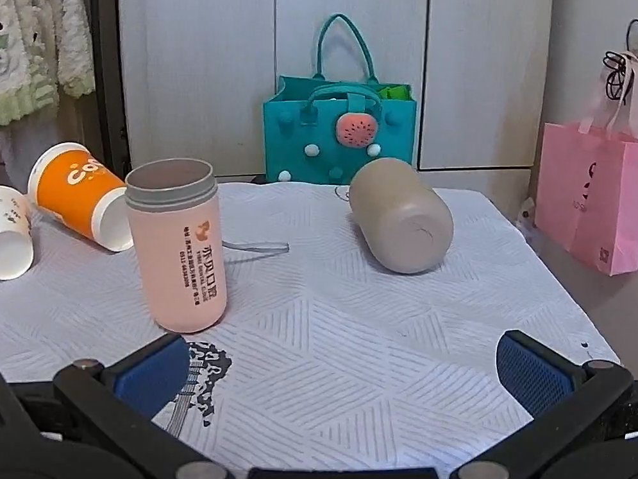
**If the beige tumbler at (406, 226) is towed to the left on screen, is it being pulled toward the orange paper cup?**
yes

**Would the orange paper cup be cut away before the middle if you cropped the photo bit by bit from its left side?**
yes

